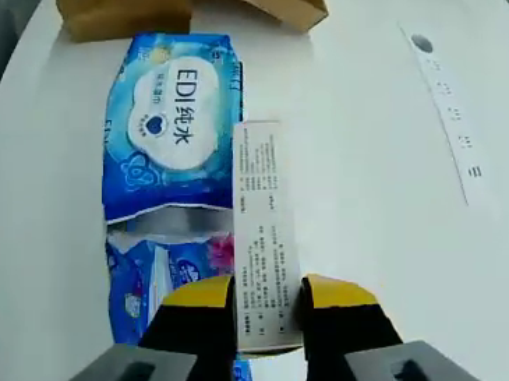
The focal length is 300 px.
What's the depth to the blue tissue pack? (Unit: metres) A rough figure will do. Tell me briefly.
The depth of the blue tissue pack is 0.22m.
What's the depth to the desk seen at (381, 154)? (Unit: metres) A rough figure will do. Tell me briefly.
The depth of the desk is 0.29m.
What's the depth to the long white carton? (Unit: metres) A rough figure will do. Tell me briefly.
The depth of the long white carton is 0.13m.
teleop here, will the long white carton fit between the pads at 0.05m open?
yes
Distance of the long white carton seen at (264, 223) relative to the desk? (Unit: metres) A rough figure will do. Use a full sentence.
The segment joining the desk and the long white carton has a length of 0.21m.
